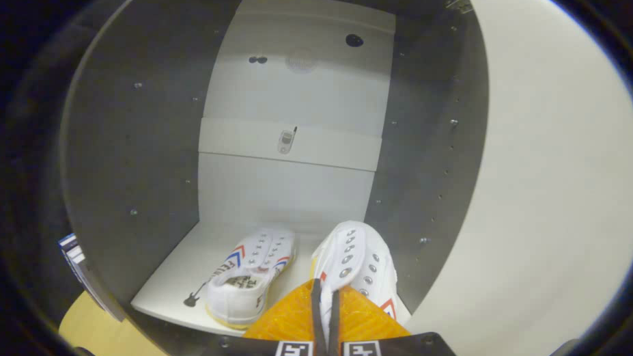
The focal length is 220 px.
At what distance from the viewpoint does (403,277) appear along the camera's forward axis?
24.5cm

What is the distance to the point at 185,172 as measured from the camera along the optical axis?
0.348 metres

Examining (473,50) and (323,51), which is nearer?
(473,50)

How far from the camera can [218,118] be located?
0.389m

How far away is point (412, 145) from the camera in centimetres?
29.2

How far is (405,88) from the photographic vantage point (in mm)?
329

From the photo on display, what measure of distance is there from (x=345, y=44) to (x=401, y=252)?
1.471 ft

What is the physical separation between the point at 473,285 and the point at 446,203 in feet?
0.323

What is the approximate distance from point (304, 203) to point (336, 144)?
0.480 feet

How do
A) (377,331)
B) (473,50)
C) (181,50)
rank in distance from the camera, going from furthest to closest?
(181,50) > (473,50) > (377,331)

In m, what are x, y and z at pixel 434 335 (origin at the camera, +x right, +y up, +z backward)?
(0.047, -0.071, -0.058)

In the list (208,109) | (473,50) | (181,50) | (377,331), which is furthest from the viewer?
(208,109)

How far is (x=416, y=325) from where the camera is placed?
173 mm

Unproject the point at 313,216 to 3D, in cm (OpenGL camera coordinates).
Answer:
(-0.7, -9.1, -45.0)

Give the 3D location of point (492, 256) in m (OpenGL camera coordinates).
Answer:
(0.132, -0.065, -0.119)

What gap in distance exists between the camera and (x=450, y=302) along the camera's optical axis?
144 millimetres

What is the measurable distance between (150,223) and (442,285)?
0.357 m

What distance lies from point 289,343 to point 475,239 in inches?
6.47

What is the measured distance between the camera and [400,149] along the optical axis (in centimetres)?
33.1

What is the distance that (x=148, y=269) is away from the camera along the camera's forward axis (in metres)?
0.213

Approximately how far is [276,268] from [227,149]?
0.272 metres

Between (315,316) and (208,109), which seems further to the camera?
(208,109)

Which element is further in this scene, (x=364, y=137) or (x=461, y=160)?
(x=364, y=137)
